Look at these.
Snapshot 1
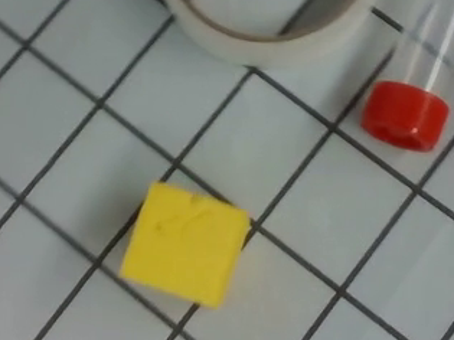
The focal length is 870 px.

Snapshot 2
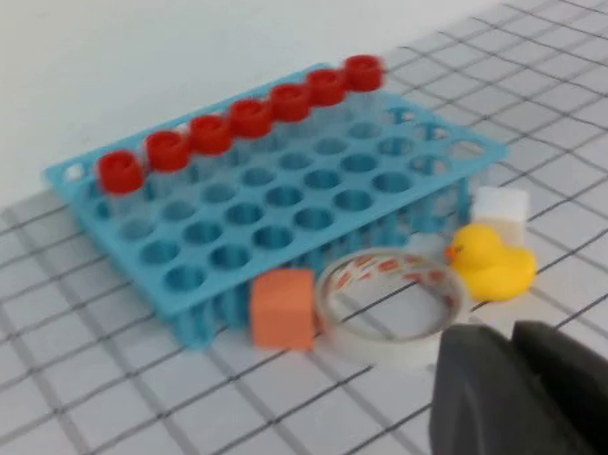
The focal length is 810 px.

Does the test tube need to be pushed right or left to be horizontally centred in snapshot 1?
left
